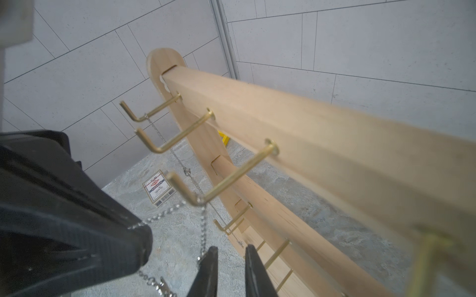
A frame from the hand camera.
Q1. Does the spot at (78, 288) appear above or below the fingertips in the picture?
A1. Below.

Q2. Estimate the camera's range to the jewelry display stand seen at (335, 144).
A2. About 0.040 m.

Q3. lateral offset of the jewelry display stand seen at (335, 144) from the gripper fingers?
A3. 0.025 m right.

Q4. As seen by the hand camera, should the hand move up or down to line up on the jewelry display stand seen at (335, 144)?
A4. Up.

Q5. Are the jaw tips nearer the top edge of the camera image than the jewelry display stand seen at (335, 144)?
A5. No.

